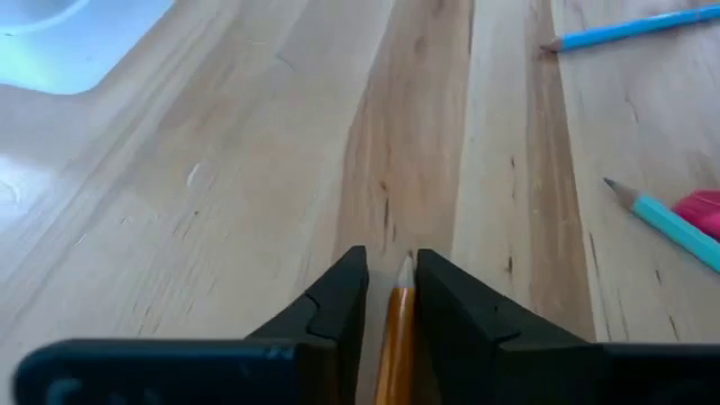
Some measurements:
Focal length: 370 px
depth from camera for the spot at (665,302)

4.2 inches

Quick one: depth of the spot at (158,190)?

4.7 inches

What distance is the spot at (376,381) from the camera at?

3.6 inches

Distance of the spot at (46,297) from the lens?

4.1 inches

